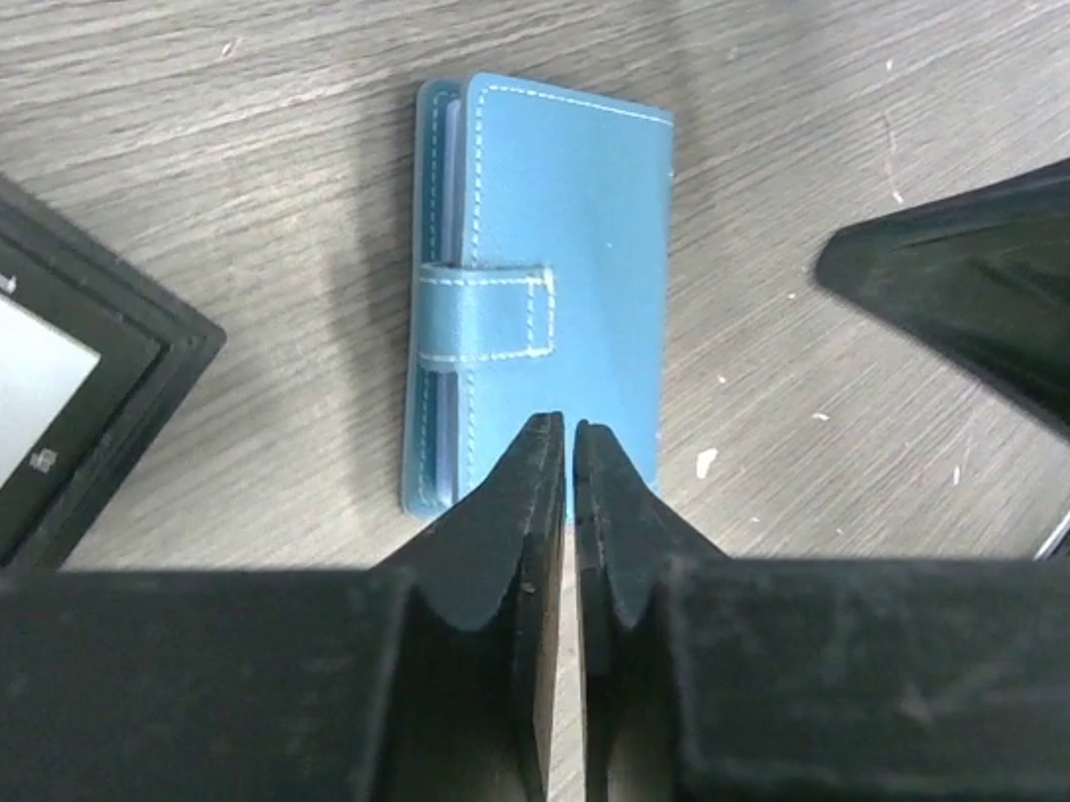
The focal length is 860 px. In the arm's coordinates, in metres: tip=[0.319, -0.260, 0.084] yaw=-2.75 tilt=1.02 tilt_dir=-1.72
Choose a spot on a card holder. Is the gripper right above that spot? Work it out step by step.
Card holder: pixel (541, 190)
Spot straight below the gripper: (418, 404)
Error right in the image ~ 0.024 m
Error up in the image ~ 0.047 m
Image right, in the arm's axes = (cos(yaw), sin(yaw)) = (cos(-2.75), sin(-2.75)) = (-0.924, -0.382)
Image up, in the arm's axes = (-sin(yaw), cos(yaw)) = (0.382, -0.924)
Move = error right * image right + error up * image up = 0.024 * (-0.924, -0.382) + 0.047 * (0.382, -0.924) = (-0.004, -0.053) m
Goal = tip + move = (0.319, -0.260) + (-0.004, -0.053) = (0.315, -0.313) m
Length of the move = sqrt((-0.004)**2 + (-0.053)**2) = 0.053 m
Lined up (within 0.02 m)? 0.053 >= 0.02, so no
